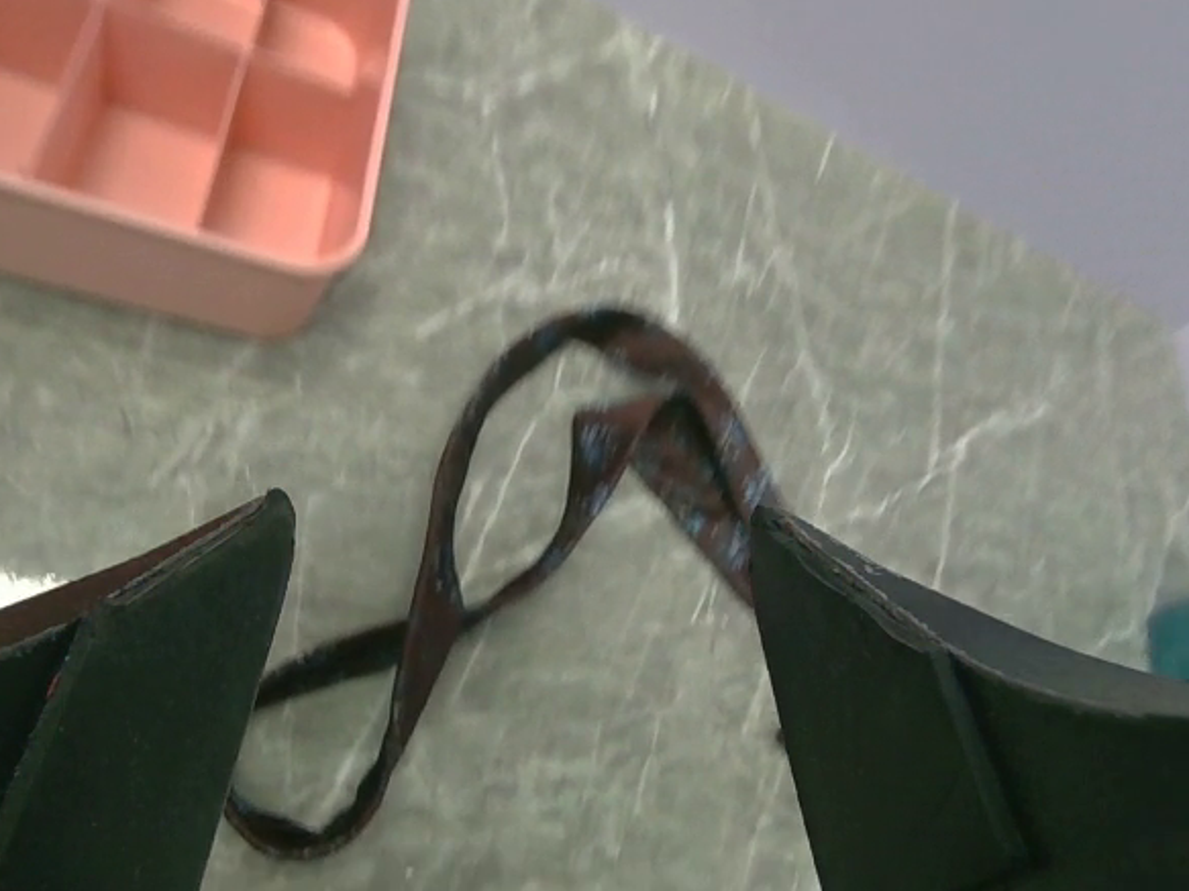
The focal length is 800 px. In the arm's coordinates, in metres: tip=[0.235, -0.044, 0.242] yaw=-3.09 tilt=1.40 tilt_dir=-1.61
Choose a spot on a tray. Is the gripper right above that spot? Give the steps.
Tray: pixel (147, 111)
Going straight down, the gripper lands at: (275, 694)
Offset right in the picture ≈ -0.113 m
Offset up in the picture ≈ 0.260 m
Picture right, in the arm's axes = (cos(yaw), sin(yaw)) = (cos(-3.09), sin(-3.09)) = (-0.999, -0.052)
Picture up, in the arm's axes = (-sin(yaw), cos(yaw)) = (0.052, -0.999)
Move = offset right · picture right + offset up · picture up = -0.113 · (-0.999, -0.052) + 0.260 · (0.052, -0.999) = (0.126, -0.254) m
New position = tip + move = (0.235, -0.044) + (0.126, -0.254) = (0.361, -0.298) m
Distance to move = √(0.126² + (-0.254)²) = 0.284 m
Lined up (within 0.02 m)? 0.284 ≥ 0.02, so no
